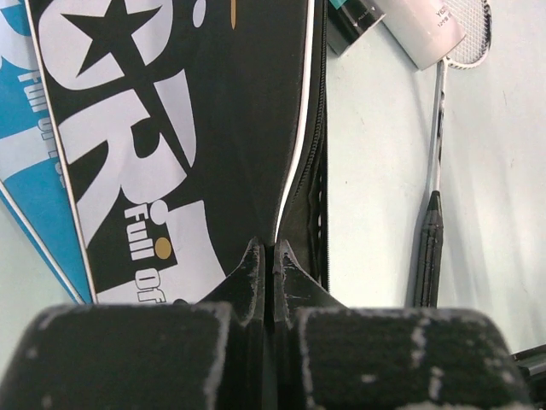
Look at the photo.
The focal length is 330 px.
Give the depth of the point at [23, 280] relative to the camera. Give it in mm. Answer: Close to 248 millimeters.
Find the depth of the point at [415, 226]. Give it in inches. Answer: 16.7 inches, roughly.
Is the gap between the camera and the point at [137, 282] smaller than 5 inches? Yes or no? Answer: no
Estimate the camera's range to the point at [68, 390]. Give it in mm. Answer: Estimated at 30 millimeters.
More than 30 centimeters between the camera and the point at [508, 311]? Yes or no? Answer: yes
